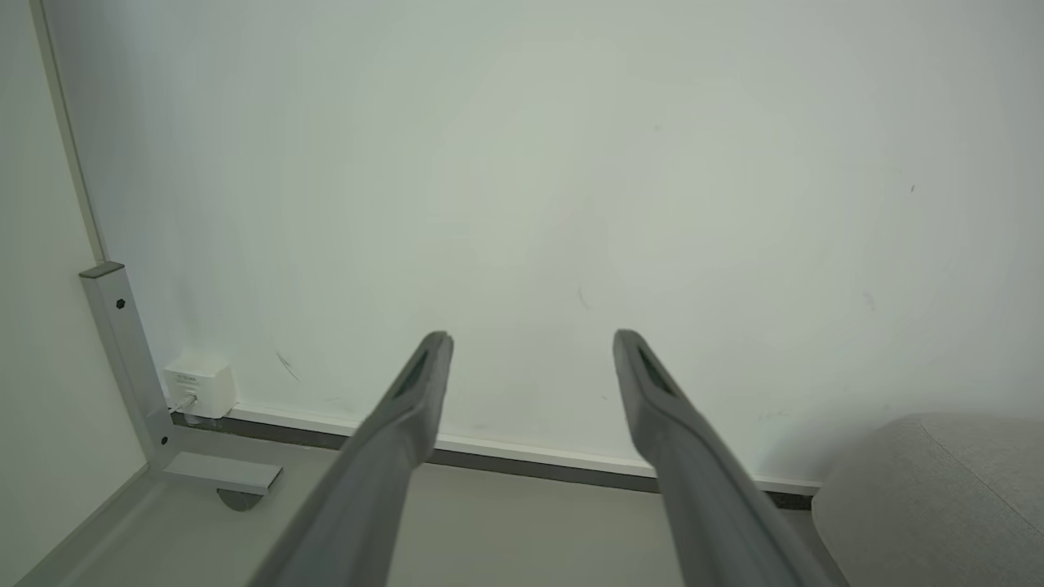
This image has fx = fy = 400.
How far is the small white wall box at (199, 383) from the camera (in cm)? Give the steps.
True size ≈ 10.7 cm
Opposite edges: (195, 415), (204, 354)
Size in pixels = sqrt((204 - 195)^2 + (415 - 354)^2) = 62 px
Depth = focal length * true size / size in pixels = 400 * 10.7 / 62 = 69.0 cm
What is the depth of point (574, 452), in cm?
74.2
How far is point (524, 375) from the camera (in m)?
0.67
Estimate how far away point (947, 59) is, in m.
0.45
